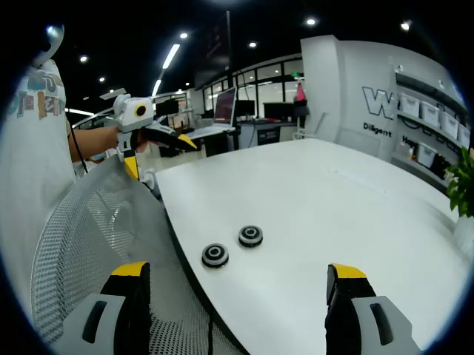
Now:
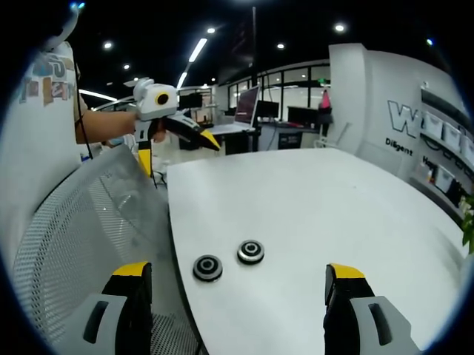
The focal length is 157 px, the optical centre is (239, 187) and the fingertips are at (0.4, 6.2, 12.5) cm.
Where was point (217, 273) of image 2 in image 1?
[224, 258]
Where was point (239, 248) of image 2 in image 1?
[240, 233]
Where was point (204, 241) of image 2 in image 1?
[206, 233]
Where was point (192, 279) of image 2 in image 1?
[202, 267]
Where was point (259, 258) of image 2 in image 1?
[259, 240]
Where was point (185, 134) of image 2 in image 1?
[164, 141]
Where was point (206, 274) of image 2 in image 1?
[214, 260]
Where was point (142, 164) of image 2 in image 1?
[132, 173]
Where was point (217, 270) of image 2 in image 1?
[224, 256]
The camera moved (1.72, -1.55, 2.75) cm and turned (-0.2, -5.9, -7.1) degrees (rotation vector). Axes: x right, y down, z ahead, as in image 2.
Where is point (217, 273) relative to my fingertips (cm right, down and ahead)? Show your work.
Same point in image 1: (224, 258)
Lens distortion: too large to triangulate
Depth by eye ~ 19.3 cm
Right of the camera ~ -3.0 cm
Down from the camera ~ 11.9 cm
Offset = (right, down, depth) - fingertips = (-3.0, 11.9, 19.3) - (0.4, 6.2, 12.5) = (-3.4, 5.7, 6.8) cm
Between the fingers? no
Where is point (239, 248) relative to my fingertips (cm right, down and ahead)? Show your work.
Same point in image 1: (240, 233)
Lens distortion: too large to triangulate
Depth by eye ~ 23.2 cm
Right of the camera ~ 0.1 cm
Down from the camera ~ 9.6 cm
Offset = (right, down, depth) - fingertips = (0.1, 9.6, 23.2) - (0.4, 6.2, 12.5) = (-0.3, 3.4, 10.7) cm
Between the fingers? no
